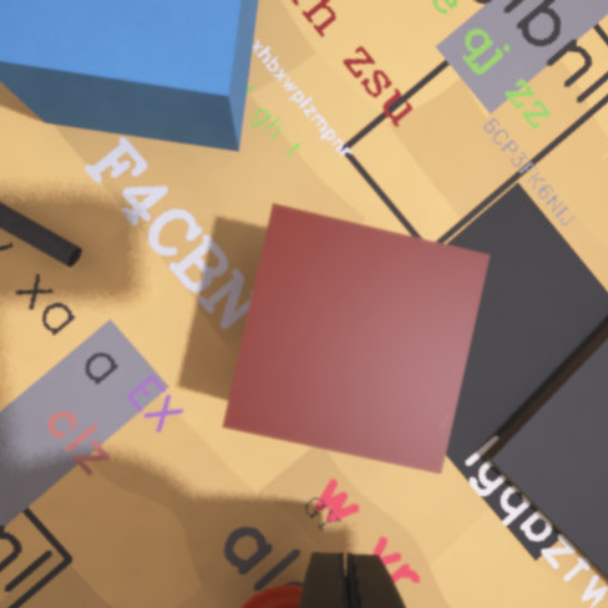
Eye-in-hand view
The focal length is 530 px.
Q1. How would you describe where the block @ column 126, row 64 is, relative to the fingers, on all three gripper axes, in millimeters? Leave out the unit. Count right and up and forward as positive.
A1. (-51, 123, 12)

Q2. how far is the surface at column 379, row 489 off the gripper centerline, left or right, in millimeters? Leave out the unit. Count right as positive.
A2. 12

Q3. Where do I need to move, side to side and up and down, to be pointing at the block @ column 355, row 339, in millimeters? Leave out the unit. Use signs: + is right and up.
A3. (1, 62)

